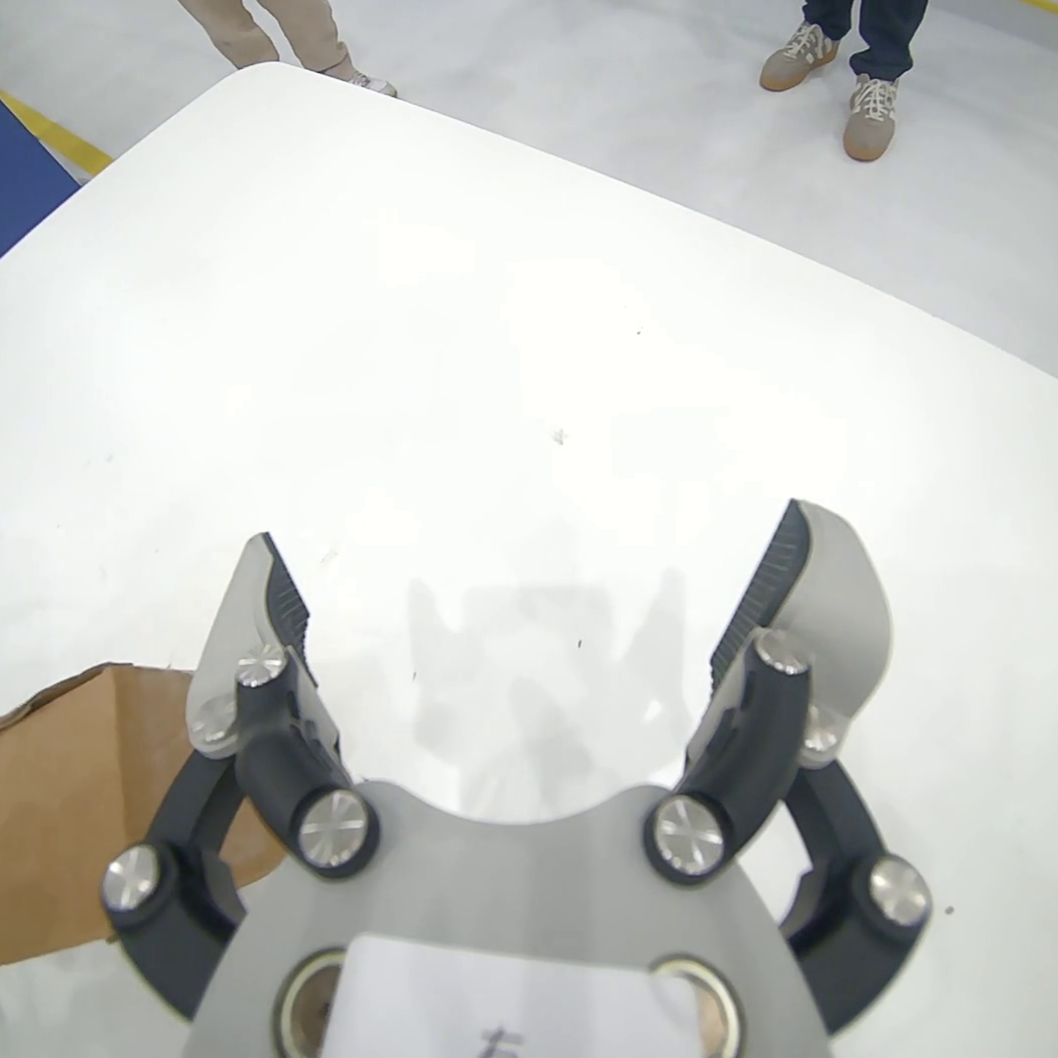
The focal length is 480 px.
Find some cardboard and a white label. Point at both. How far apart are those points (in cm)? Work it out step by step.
Cardboard: pixel (73, 772), depth ≈ 13.9 cm
White label: pixel (416, 1001), depth ≈ 4.3 cm
Gap across the image ≈ 13.2 cm
Depth gap = 13.9 − 4.3 = 9.6 cm
Total distance = √(gap across the image² + depth gap²) = √(13.2² + 9.6²) = 16.3 cm
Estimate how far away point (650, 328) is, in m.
0.277
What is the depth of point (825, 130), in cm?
124.4
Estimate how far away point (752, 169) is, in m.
1.222
